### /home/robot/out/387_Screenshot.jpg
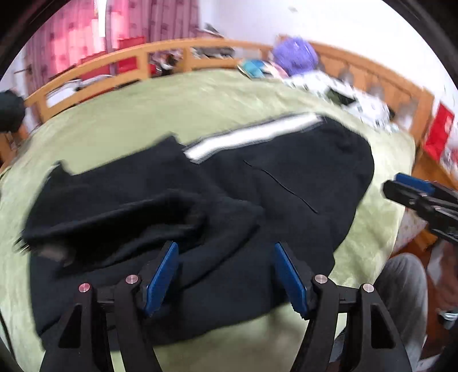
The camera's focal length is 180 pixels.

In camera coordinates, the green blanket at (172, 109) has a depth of 0.50 m.
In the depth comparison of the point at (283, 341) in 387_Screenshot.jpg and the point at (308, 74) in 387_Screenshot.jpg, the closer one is the point at (283, 341) in 387_Screenshot.jpg.
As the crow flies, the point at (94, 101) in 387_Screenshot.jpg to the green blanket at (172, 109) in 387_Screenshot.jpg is 0.59 m.
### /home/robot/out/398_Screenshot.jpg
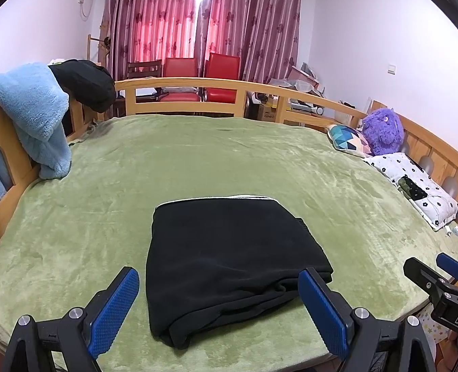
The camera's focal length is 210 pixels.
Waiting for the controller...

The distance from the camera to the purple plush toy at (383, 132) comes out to 1.15 m.
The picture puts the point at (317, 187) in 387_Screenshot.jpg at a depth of 0.22 m.
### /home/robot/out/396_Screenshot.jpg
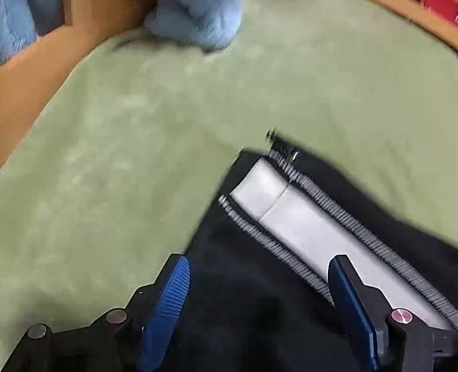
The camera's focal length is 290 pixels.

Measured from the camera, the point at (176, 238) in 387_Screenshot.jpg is 0.16 m away.
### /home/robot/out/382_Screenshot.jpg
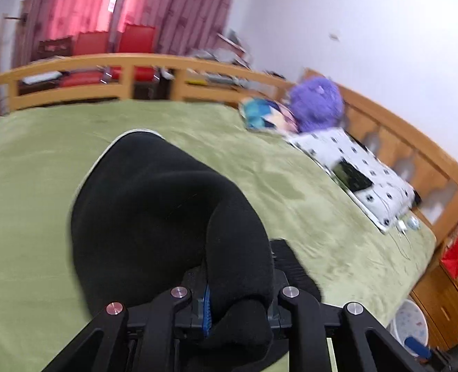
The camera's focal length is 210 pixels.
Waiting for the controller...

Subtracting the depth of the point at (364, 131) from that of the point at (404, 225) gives -0.38 m.
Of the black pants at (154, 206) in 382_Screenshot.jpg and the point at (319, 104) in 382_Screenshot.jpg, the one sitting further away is the point at (319, 104) in 382_Screenshot.jpg.
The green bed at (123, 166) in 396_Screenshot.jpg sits 0.22 m from the camera.
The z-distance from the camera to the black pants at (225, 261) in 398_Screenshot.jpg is 0.32 m.
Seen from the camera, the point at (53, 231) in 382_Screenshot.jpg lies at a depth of 0.32 m.
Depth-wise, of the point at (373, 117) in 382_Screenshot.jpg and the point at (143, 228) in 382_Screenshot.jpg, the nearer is the point at (143, 228) in 382_Screenshot.jpg.
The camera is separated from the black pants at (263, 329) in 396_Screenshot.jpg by 0.16 m.
